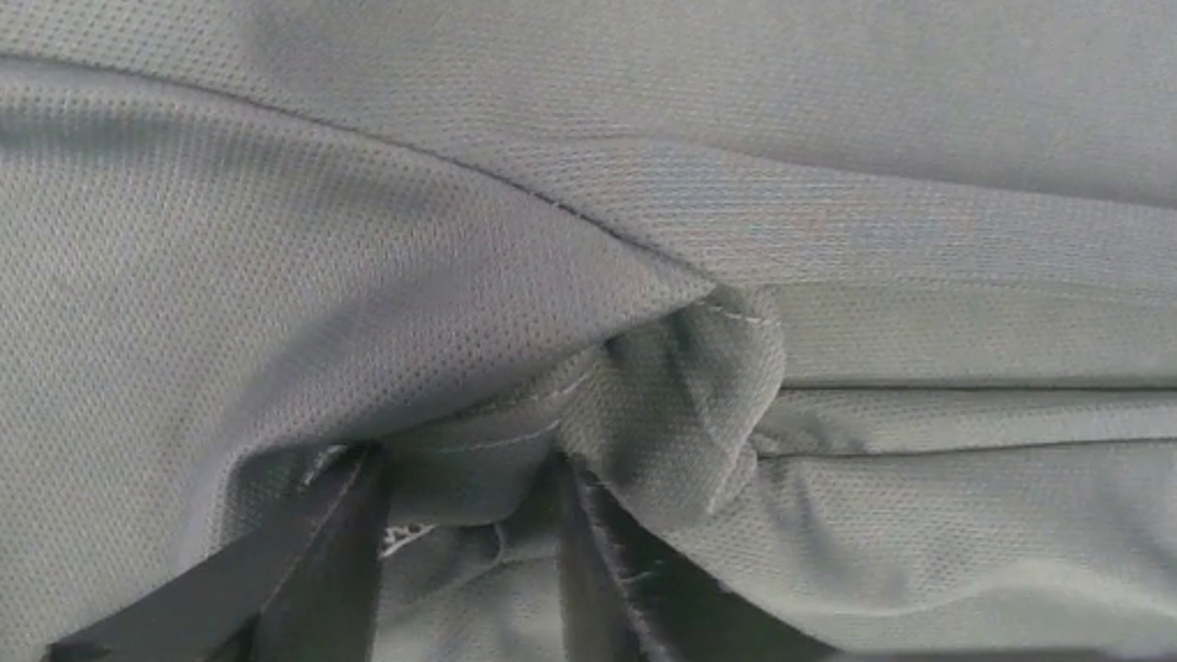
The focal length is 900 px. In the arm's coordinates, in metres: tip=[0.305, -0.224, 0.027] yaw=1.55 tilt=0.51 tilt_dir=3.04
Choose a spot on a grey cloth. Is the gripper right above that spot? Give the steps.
Grey cloth: pixel (460, 107)
Going straight down, the gripper lands at: (468, 449)
Error right in the picture: about -0.001 m
Error up in the picture: about 0.056 m
Picture right, in the arm's axes = (cos(yaw), sin(yaw)) = (cos(1.55), sin(1.55)) = (0.021, 1.000)
Picture up, in the arm's axes = (-sin(yaw), cos(yaw)) = (-1.000, 0.021)
Move = error right * picture right + error up * picture up = -0.001 * (0.021, 1.000) + 0.056 * (-1.000, 0.021) = (-0.056, 0.000) m
Target = tip + move = (0.305, -0.224) + (-0.056, 0.000) = (0.249, -0.224) m
Length of the move = sqrt((-0.056)^2 + 0.000^2) = 0.056 m
Lined up (within 0.02 m)? 0.056 >= 0.02, so no
